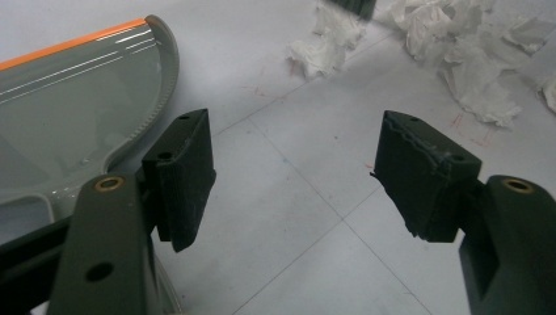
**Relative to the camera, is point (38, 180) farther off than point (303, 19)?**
No

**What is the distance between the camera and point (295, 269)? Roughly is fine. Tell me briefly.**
Around 15 cm.

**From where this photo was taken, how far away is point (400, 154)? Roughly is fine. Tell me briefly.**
The depth is 9 cm.

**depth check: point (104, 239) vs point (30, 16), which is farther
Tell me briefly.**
point (30, 16)

